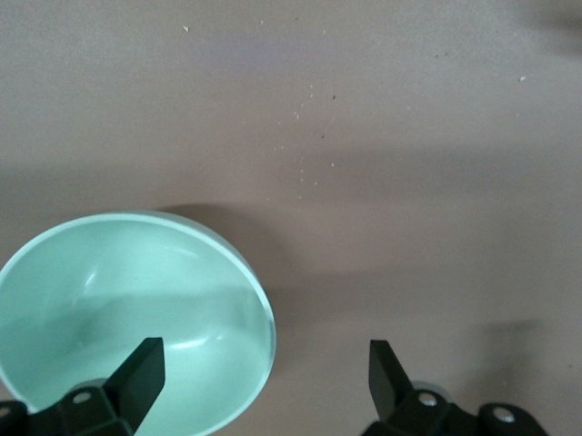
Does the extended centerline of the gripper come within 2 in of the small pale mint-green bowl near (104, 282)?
no
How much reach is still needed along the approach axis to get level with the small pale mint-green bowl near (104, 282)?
roughly 1.9 in
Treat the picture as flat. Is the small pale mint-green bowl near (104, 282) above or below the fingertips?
above
